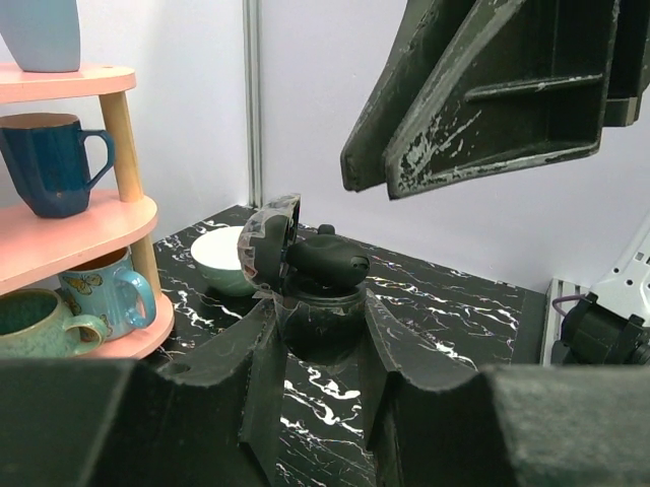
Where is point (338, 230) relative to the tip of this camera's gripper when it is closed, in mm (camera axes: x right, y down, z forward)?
(32, -60, 835)

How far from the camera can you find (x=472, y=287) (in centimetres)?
74.8

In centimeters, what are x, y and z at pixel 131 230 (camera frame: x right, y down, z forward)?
(-22.9, -1.9, 46.3)

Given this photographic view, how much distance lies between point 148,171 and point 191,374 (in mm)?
821

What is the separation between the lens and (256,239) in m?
0.101

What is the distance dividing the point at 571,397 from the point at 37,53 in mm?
502

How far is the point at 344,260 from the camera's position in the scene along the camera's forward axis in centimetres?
10.7

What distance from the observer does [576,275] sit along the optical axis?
0.767 metres

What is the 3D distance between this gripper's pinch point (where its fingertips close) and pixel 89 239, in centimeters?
39.0

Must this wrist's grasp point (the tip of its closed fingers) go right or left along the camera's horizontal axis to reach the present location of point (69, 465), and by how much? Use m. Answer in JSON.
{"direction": "left", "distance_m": 0.017}

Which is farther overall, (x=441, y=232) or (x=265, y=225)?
(x=441, y=232)

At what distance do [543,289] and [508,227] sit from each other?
0.498 ft

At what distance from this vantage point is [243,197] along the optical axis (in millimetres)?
1053

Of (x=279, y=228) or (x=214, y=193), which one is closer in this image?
(x=279, y=228)

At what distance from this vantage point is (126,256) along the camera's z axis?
20.05 inches

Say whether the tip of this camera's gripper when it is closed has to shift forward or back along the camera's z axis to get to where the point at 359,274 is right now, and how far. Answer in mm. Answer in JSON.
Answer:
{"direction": "back", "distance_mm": 42}

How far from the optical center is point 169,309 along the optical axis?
1.952 feet

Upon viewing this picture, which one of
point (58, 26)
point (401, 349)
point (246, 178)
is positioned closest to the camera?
point (401, 349)

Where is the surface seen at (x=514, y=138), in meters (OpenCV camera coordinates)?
(0.060, -0.035, 0.126)

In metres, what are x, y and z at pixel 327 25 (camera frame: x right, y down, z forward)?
(0.002, -0.453, 0.803)

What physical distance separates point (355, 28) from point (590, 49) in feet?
2.480

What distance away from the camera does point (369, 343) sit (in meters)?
0.099

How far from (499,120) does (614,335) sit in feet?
1.428

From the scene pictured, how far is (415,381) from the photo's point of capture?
65 mm

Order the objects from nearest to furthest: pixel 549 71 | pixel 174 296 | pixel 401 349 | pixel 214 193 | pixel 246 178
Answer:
pixel 401 349 → pixel 549 71 → pixel 174 296 → pixel 214 193 → pixel 246 178

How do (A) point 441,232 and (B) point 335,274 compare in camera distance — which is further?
(A) point 441,232

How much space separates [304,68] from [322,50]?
0.191 ft
